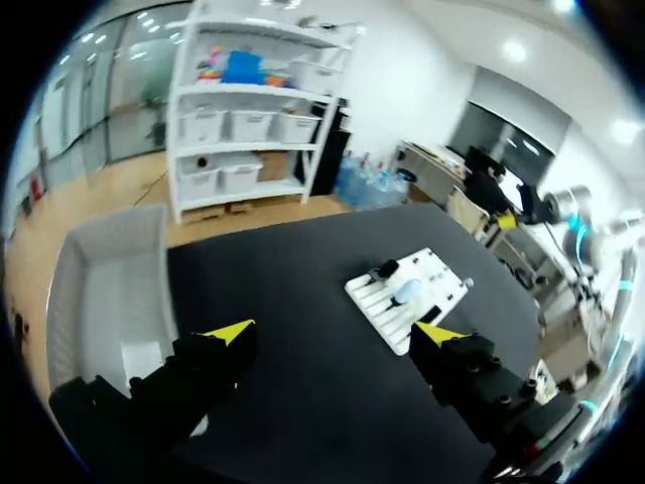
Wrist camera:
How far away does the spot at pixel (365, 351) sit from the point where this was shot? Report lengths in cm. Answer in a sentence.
In this image, the depth of the spot at pixel (365, 351) is roughly 28.2 centimeters.
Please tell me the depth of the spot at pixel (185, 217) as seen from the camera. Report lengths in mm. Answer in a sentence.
From the lens, the spot at pixel (185, 217) is about 1330 millimeters away.
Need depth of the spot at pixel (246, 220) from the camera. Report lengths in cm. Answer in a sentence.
The distance from the camera to the spot at pixel (246, 220) is 156.2 centimeters.
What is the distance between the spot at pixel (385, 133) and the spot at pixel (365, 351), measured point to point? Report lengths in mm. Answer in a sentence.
Measured in 3D, the distance from the spot at pixel (385, 133) to the spot at pixel (365, 351) is 2606 millimeters.
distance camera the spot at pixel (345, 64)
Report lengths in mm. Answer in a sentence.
The estimated depth of the spot at pixel (345, 64) from the camera is 1118 millimeters.
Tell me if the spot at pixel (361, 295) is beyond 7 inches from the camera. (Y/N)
Y
